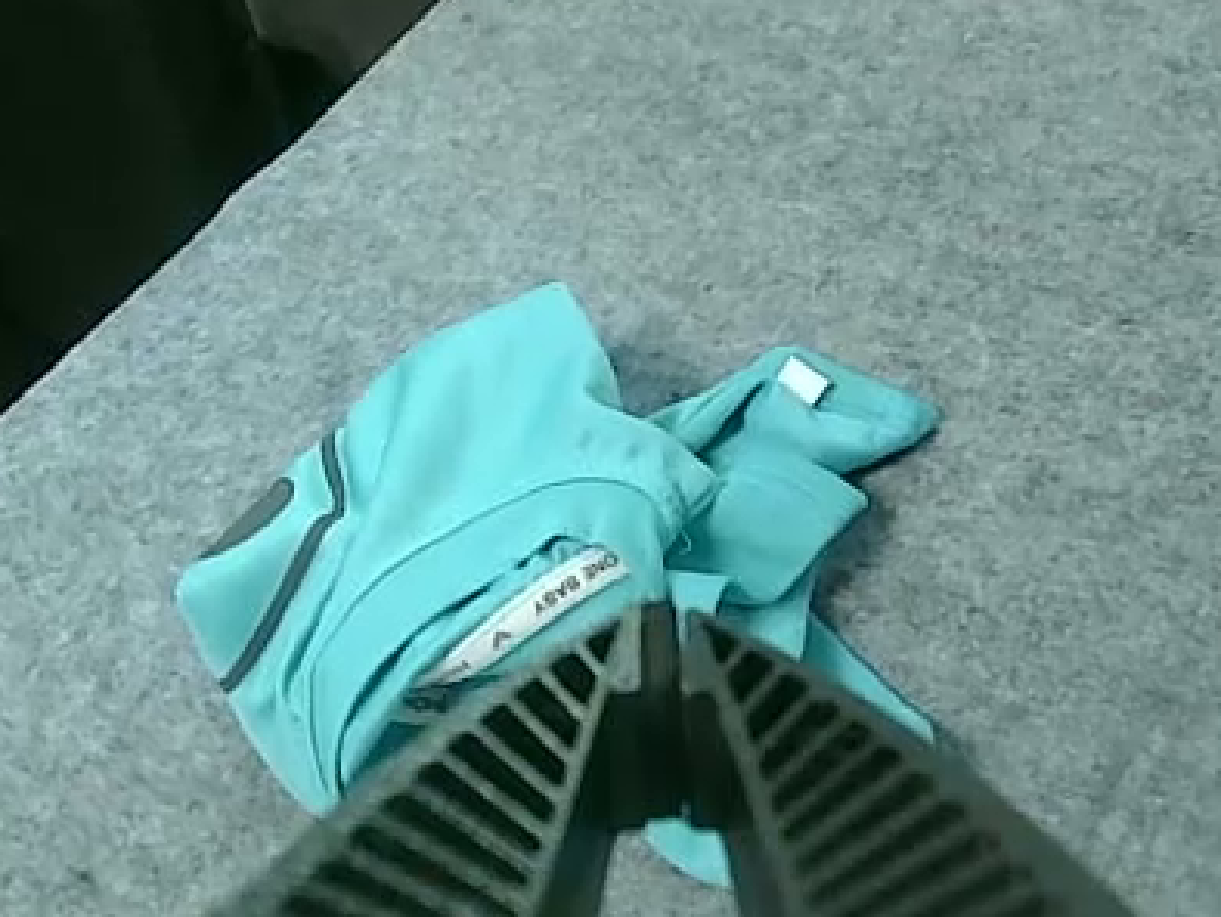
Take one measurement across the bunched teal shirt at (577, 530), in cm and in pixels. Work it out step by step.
Real size: about 17.4 cm
Endpoints: (181, 577), (861, 497)
Apparent size = sqrt((861 - 181)^2 + (577 - 497)^2) = 685 px
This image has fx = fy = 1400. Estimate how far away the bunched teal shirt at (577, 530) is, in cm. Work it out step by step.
Depth = focal length * real size / apparent size = 1400 * 17.4 / 685 = 35.6 cm
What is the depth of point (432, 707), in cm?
34.4
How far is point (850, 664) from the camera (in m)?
0.356
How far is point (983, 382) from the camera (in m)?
0.403
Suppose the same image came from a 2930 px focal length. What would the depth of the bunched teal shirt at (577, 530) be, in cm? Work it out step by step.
Depth = focal length * real size / apparent size = 2930 * 17.4 / 685 = 74.4 cm
